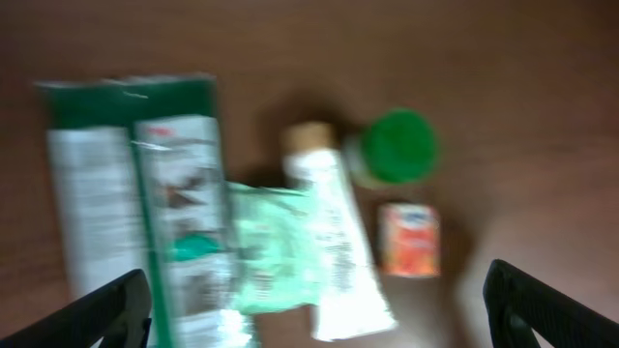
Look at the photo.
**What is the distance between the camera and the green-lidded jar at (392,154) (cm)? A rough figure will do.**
28 cm.

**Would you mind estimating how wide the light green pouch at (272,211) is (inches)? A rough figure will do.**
3 in.

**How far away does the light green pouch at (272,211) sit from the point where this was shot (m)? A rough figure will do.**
0.29 m.

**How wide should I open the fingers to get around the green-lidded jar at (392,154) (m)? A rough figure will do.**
0.06 m.

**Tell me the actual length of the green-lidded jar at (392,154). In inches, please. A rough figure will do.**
3 in.

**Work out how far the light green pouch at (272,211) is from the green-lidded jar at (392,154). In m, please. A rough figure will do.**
0.12 m.

